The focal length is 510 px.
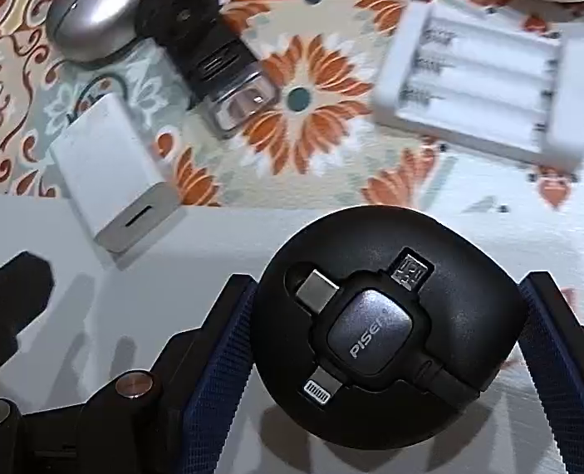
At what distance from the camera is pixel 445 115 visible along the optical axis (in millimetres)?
163

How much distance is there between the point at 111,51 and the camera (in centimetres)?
20.7

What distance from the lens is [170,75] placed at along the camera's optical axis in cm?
20.6

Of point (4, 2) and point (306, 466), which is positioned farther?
point (4, 2)

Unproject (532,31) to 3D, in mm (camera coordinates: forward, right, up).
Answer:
(171, 92, 78)

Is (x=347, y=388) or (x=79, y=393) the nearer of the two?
(x=347, y=388)

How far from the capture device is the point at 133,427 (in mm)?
74

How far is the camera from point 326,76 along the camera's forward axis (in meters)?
0.187

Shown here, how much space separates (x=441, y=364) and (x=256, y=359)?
0.039 metres

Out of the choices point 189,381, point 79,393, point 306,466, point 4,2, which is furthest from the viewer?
point 4,2

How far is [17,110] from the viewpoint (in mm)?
225

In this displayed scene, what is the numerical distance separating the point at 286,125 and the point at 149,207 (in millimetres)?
58

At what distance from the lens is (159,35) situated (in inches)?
6.85

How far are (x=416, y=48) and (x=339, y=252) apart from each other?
0.095 meters

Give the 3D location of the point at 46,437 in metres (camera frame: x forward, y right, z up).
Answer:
(0.077, -0.043, -0.035)

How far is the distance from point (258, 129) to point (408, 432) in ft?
0.410

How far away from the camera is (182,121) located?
19.8 cm
